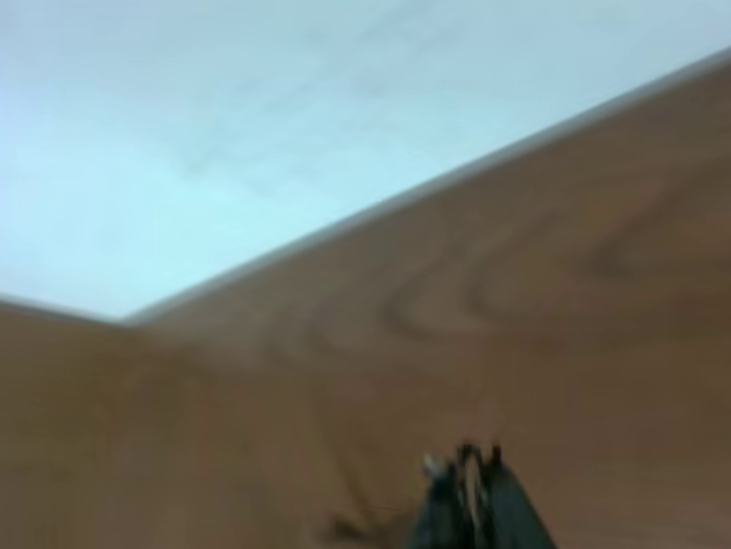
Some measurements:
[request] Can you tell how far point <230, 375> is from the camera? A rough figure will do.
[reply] The z-distance from the camera to point <230, 375> is 69 cm.
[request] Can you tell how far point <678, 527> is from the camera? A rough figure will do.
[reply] The z-distance from the camera to point <678, 527> is 27 cm.
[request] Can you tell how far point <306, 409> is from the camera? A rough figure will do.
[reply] The z-distance from the camera to point <306, 409> is 55 cm.
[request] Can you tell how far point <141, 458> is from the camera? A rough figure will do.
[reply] The z-distance from the camera to point <141, 458> is 83 cm.
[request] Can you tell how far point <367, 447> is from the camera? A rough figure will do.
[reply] The z-distance from the camera to point <367, 447> is 48 cm.
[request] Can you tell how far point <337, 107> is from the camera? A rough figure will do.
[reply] The z-distance from the camera to point <337, 107> is 43 cm.
